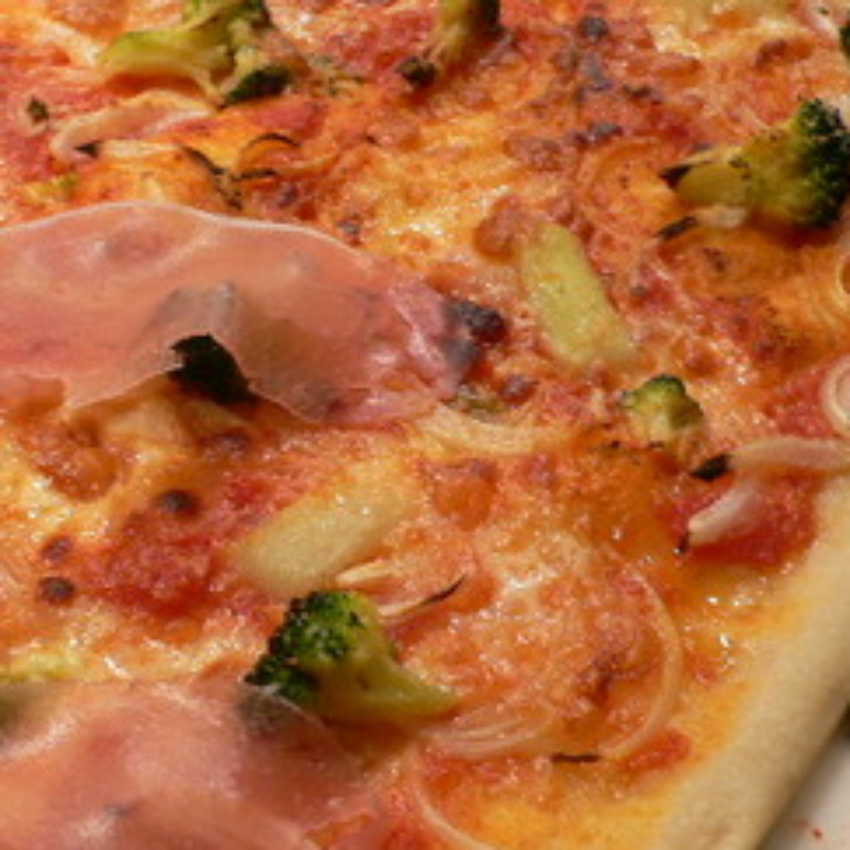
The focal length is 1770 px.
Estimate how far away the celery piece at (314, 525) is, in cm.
39.9
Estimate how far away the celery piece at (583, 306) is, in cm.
45.2
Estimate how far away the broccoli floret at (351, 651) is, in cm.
36.8
